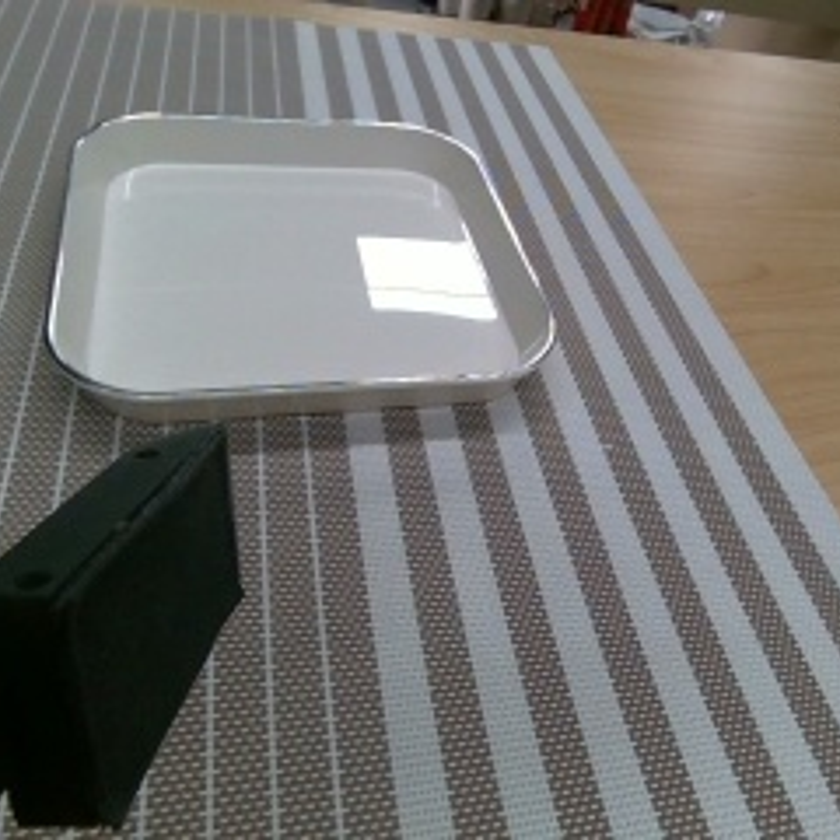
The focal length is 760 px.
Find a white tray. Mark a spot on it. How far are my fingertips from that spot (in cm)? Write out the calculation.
Where the fingertips would meet: at (548, 470), depth ≈ 11.4 cm
White tray: at (295, 274), depth ≈ 26.9 cm
Ahead = object depth - fingertip depth = 26.9 - 11.4 = 15.5 cm
Right of the fingertips ≈ -7.6 cm
Down from the fingertips ≈ -5.9 cm
Total distance = sqrt(ahead^2 + right^2 + down^2) = sqrt(15.5^2 + (-7.6)^2 + (-5.9)^2) = 18.2 cm
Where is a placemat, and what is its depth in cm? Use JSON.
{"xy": [551, 645], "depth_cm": 19.1}
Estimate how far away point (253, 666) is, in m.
0.174
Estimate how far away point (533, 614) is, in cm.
19.6
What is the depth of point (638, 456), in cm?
24.1
